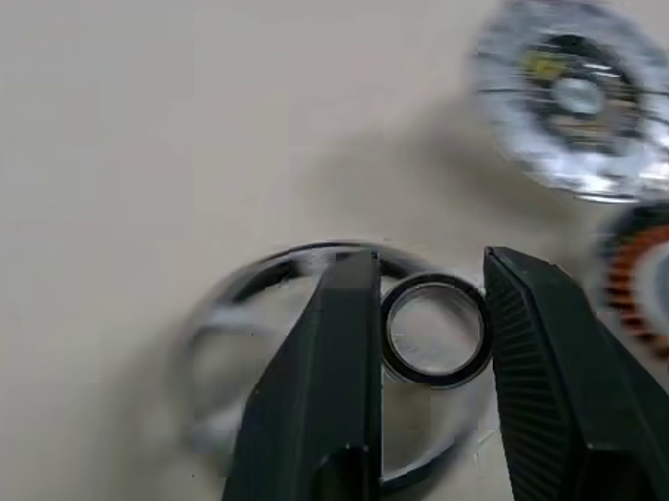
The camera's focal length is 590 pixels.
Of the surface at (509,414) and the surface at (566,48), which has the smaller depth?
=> the surface at (509,414)
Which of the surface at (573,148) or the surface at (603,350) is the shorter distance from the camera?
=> the surface at (603,350)
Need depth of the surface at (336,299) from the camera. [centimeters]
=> 8.1 centimetres
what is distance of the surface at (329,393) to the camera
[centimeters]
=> 6.4 centimetres
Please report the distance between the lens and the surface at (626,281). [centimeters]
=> 17.2 centimetres
